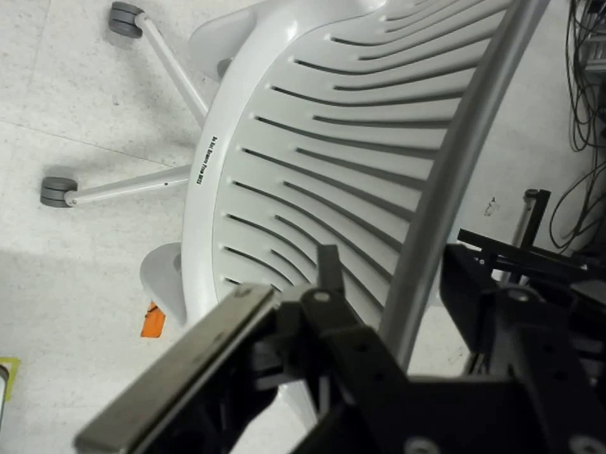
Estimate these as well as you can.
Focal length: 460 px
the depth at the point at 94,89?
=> 962 millimetres
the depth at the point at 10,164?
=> 922 millimetres
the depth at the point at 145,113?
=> 1020 millimetres
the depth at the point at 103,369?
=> 1113 millimetres
